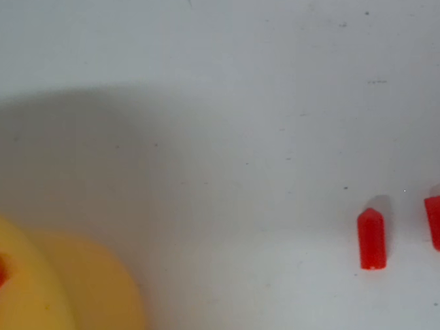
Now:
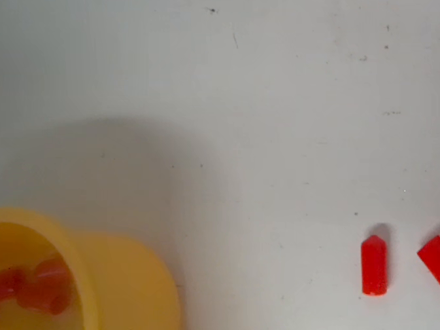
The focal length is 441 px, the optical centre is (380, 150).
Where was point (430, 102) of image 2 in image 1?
[416, 70]
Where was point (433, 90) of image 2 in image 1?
[419, 58]
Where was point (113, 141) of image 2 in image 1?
[33, 119]
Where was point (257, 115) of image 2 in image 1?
[225, 85]
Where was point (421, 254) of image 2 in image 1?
[420, 223]
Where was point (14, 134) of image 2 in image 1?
out of view
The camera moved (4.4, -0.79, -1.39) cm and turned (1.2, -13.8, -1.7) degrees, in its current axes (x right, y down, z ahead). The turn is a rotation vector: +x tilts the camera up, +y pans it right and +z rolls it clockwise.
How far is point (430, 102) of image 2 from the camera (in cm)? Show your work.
Match in image 1: (416, 70)
Lens distortion: small, but non-square pixels can throw off triangulation
Depth by eye ≈ 21.6 cm
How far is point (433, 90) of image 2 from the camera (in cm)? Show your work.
Match in image 1: (419, 58)
Lens distortion: small, but non-square pixels can throw off triangulation
Depth by eye ≈ 21.7 cm
